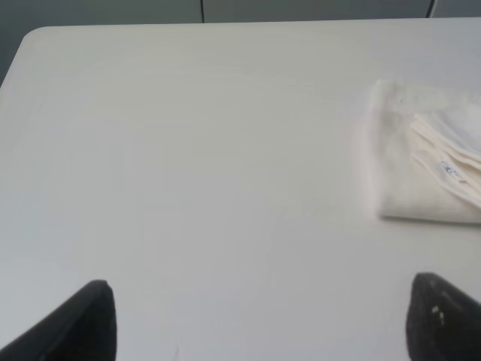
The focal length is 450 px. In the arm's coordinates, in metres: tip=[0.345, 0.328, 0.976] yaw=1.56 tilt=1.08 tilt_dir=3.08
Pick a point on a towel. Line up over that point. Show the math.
Towel: pixel (422, 162)
Spot straight below the gripper: below the picture
Error right in the picture ≈ 0.204 m
Error up in the picture ≈ 0.260 m
Picture right, in the arm's axes = (cos(yaw), sin(yaw)) = (cos(1.56), sin(1.56)) = (0.011, 1.000)
Picture up, in the arm's axes = (-sin(yaw), cos(yaw)) = (-1.000, 0.011)
Move = error right × picture right + error up × picture up = 0.204 × (0.011, 1.000) + 0.260 × (-1.000, 0.011) = (-0.258, 0.207) m
New position = tip + move = (0.345, 0.328) + (-0.258, 0.207) = (0.087, 0.535) m
Length of the move = √((-0.258)² + 0.207²) = 0.331 m
Lined up to begin with (within 0.02 m)? 0.331 ≥ 0.02, so no
